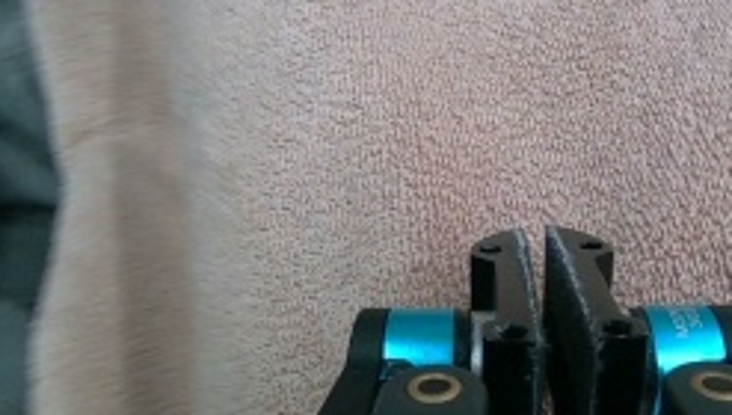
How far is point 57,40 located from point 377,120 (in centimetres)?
9.5

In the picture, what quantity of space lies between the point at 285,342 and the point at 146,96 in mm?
85

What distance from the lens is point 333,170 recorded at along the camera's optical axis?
16.7 cm

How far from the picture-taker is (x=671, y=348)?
75mm

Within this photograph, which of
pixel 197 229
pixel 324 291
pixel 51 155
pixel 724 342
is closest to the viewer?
pixel 724 342

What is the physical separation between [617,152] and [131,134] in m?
0.124

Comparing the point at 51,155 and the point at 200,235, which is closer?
the point at 200,235

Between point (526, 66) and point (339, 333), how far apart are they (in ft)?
0.275

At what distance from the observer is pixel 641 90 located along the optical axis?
0.156 m

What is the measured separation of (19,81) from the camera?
0.305 m

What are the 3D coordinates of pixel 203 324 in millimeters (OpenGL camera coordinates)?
(-36, -26, -149)

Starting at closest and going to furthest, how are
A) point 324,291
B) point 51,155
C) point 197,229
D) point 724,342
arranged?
point 724,342 → point 324,291 → point 197,229 → point 51,155

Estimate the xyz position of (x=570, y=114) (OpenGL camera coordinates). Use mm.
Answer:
(51, 23, -157)

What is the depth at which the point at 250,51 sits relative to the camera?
0.633 feet

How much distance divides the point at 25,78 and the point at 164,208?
0.566 ft

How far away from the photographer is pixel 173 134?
0.184 meters

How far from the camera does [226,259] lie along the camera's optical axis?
0.163 meters

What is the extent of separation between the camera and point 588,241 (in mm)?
100

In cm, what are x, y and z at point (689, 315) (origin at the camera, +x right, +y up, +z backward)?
(4.2, -1.4, -7.9)

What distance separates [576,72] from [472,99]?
28 millimetres

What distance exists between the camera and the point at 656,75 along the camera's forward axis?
0.157 metres

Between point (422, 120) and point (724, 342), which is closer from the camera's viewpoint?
point (724, 342)

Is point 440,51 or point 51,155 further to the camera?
point 51,155
